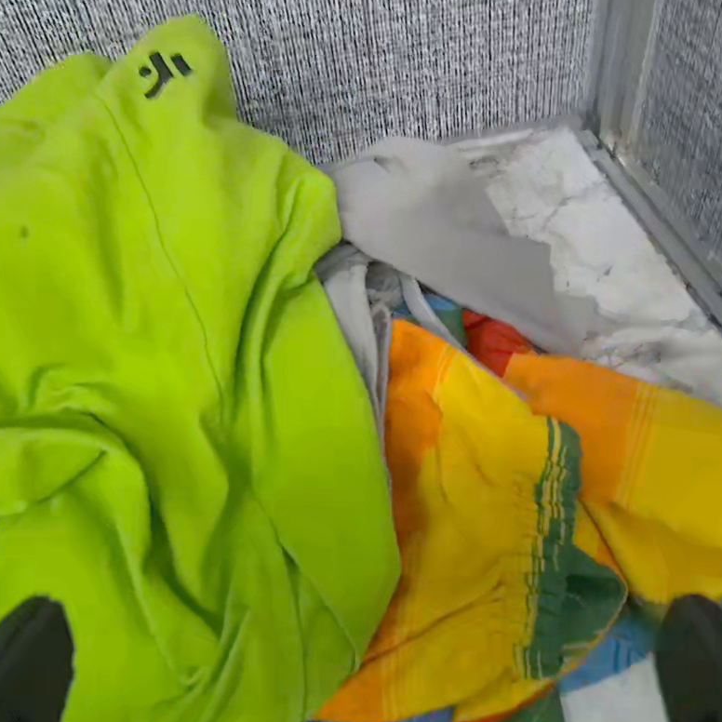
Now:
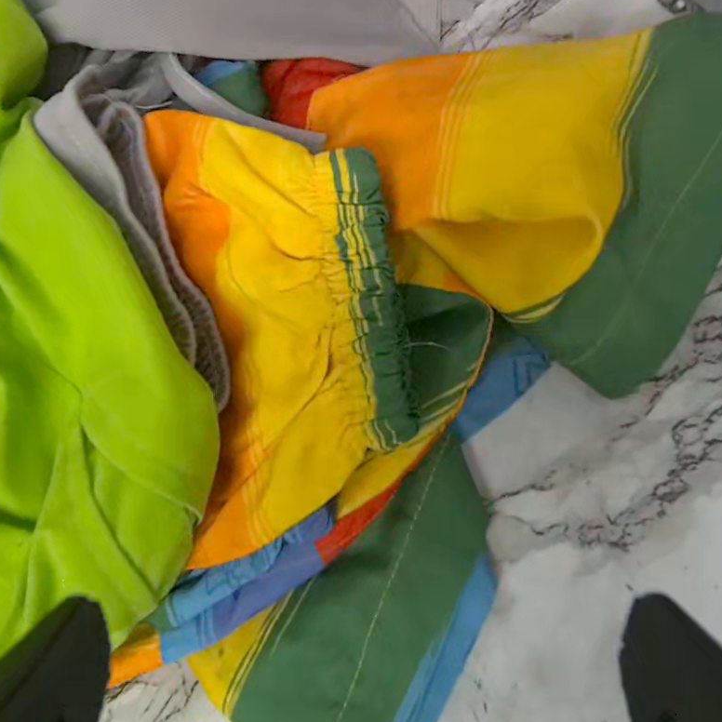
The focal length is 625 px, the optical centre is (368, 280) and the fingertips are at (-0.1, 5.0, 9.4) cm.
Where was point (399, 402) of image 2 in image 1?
[552, 640]
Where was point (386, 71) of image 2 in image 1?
[575, 364]
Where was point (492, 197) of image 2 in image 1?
[665, 508]
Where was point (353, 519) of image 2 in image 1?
out of view
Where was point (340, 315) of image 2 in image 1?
[522, 547]
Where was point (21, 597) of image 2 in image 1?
[201, 688]
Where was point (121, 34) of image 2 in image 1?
[389, 252]
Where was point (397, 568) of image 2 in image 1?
out of view
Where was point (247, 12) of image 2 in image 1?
[480, 278]
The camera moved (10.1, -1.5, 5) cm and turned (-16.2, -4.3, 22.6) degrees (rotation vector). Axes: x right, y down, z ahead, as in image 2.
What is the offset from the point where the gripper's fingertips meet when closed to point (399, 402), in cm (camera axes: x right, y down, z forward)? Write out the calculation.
In image 1: (552, 640)
Lens distortion: small
With the camera's turn undone = (552, 640) rotated by (16.2, 4.3, -22.6) degrees = (668, 347)
Shift in x = 668 - 399 = 269 px
Pixels from centre = 668 - 368 = 300 px
Depth = (focal length * move right - pixels from centre * move ahead) / shift = (625 * 10.1 - 300 * 5) / 269 = (6312.5 - 1500) / 269 = 4812.5 / 269 = 17.9 cm
Right of the camera ~ 0.9 cm
Down from the camera ~ 3.3 cm
From the fingertips = (right, down, depth) - fingertips = (0.9, 3.3, 17.9) - (-0.1, 5.0, 9.4) = (1.0, -1.7, 8.5) cm
Would the fingertips close on that exact spot? no
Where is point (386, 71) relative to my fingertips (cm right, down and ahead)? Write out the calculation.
In image 1: (575, 364)
Lens distortion: small
With the camera's turn undone = (575, 364) rotated by (16.2, 4.3, -22.6) degrees = (614, 90)
Shift in x = 614 - 386 = 228 px
Pixels from centre = 614 - 368 = 246 px
Depth = (focal length * move right - pixels from centre * move ahead) / shift = (625 * 10.1 - 246 * 5) / 228 = (6312.5 - 1230) / 228 = 5082.5 / 228 = 22.3 cm
Right of the camera ~ 0.6 cm
Down from the camera ~ -7.0 cm
From the fingertips = (right, down, depth) - fingertips = (0.6, -7.0, 22.3) - (-0.1, 5.0, 9.4) = (0.7, -12.0, 12.9) cm
Would the fingertips close on that exact spot? no
